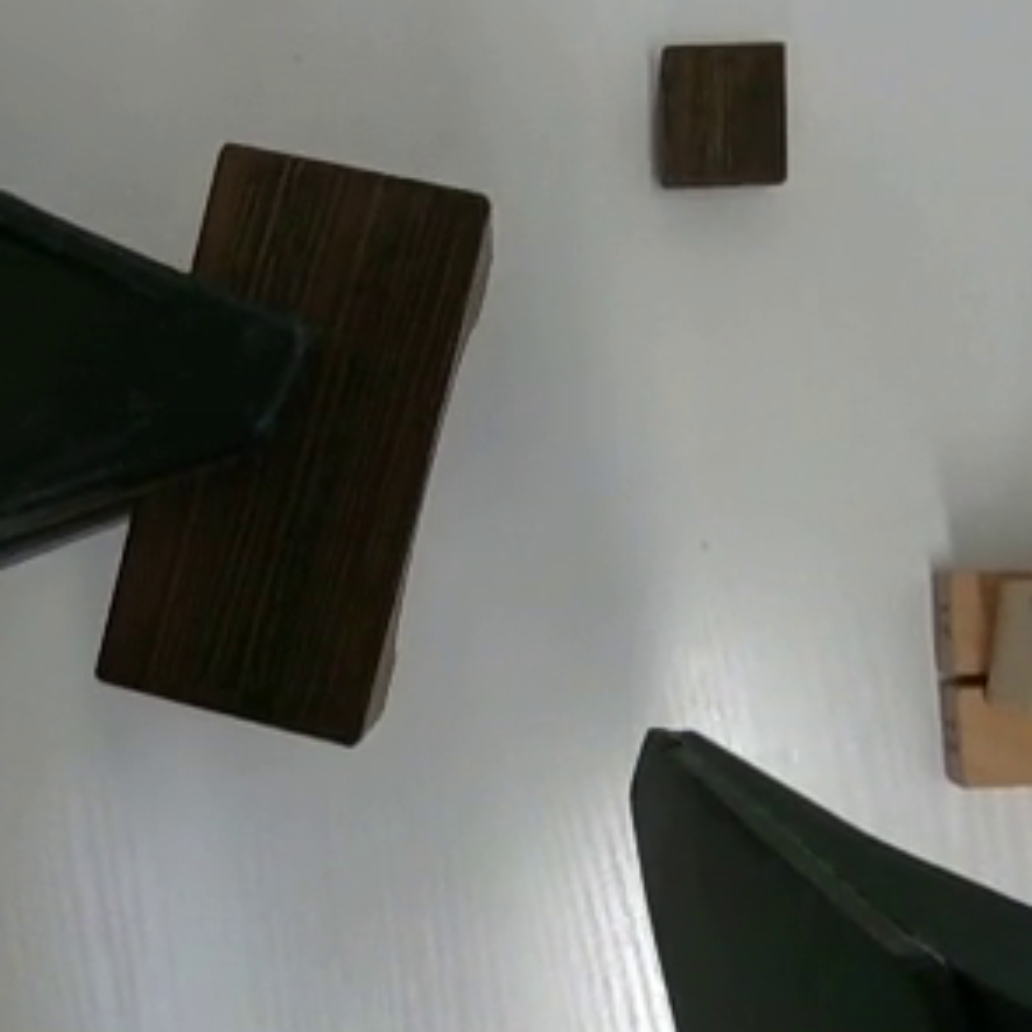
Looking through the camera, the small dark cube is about 33.4cm away.
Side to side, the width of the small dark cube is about 3.1cm.
